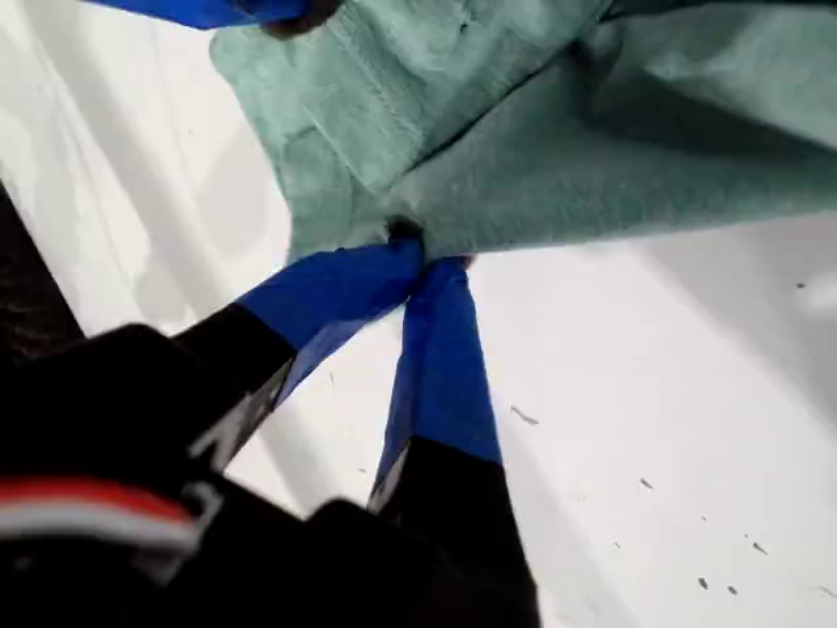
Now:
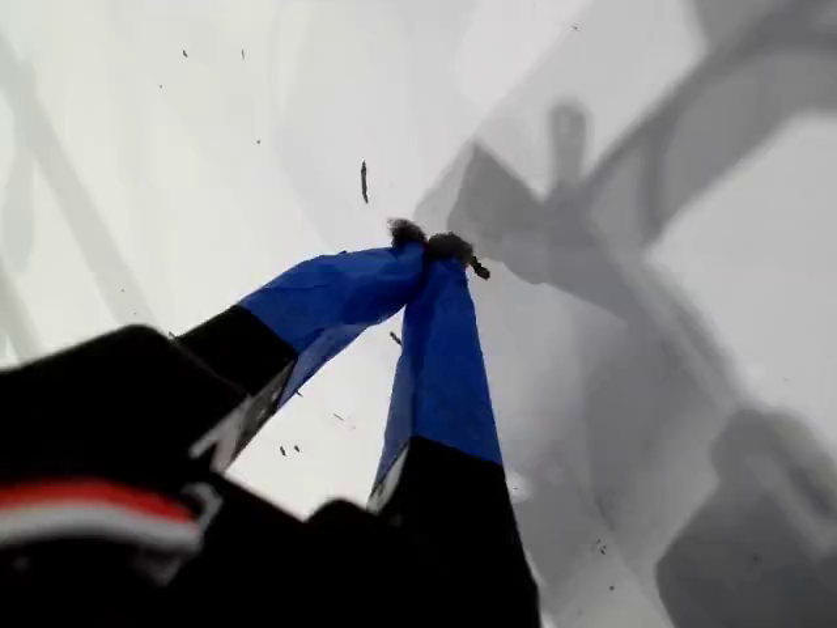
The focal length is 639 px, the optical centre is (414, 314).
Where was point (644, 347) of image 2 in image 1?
out of view
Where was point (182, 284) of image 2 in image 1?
[579, 392]
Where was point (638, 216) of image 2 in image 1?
out of view
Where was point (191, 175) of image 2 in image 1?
[647, 305]
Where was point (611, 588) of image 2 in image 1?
out of view
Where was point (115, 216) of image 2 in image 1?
[482, 297]
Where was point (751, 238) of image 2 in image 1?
out of view
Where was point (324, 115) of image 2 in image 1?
out of view
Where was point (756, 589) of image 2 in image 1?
out of view
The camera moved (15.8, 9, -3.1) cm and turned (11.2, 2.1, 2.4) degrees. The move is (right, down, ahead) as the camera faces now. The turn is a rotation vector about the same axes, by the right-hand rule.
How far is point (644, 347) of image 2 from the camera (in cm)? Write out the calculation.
In image 1: out of view, so can't triangulate
Depth by eye ≈ 14.6 cm
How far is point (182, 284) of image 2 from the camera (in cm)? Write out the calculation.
In image 1: (579, 392)
Lens distortion: small
Without the rotation = (579, 392) rotated by (-11.2, -2.1, -2.4) degrees = (567, 515)
Disparity in x = 567 - 182 = 385 px
Pixels from centre = 567 - 414 = 153 px
Depth = (focal length · move right - pixels from centre · move ahead) / disparity = (639 · 15.8 - 153 · (-3.1)) / 385 = (10096.2 - (-474.3)) / 385 = 10570.5 / 385 = 27.5 cm
